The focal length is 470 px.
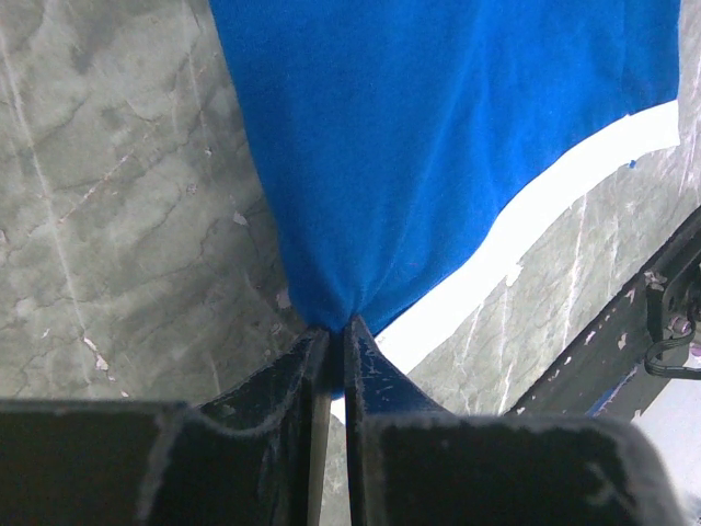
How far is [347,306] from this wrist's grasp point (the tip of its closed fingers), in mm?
12

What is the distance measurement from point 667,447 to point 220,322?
44.3 cm

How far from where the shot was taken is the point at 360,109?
0.429 feet

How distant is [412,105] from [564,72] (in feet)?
0.254

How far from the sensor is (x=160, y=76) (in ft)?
0.346

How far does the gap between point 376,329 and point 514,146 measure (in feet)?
0.274

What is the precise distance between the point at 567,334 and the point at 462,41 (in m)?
0.167

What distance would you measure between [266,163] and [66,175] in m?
0.046

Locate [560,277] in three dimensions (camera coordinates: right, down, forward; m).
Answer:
(0.100, 0.007, 0.224)

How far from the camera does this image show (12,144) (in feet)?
0.310

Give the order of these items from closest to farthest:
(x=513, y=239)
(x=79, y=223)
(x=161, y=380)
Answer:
1. (x=79, y=223)
2. (x=161, y=380)
3. (x=513, y=239)

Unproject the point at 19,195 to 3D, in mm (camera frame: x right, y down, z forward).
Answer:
(-68, -14, 98)

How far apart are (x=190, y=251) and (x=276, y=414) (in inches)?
2.47

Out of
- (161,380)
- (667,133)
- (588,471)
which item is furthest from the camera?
(667,133)

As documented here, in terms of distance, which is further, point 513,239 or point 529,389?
point 529,389

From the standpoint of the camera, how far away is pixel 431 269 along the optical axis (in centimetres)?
16.3

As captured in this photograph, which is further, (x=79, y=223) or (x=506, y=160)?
(x=506, y=160)

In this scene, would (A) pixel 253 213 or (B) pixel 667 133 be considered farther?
(B) pixel 667 133

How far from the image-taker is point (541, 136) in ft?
0.591

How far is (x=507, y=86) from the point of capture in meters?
0.163

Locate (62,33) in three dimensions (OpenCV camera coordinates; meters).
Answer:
(-0.057, -0.045, 0.094)

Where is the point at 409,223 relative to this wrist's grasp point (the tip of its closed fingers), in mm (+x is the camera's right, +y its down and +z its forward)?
(23, -31, 0)

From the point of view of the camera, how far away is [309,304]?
0.139 m

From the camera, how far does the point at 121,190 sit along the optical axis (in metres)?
0.108

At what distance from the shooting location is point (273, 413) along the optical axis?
0.074 m

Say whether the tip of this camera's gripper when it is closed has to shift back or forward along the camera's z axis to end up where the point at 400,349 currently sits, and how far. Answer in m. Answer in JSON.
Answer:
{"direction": "forward", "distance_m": 0.025}

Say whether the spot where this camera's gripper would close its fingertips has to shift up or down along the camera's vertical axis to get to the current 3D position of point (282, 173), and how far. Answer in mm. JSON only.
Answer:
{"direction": "up", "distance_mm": 42}
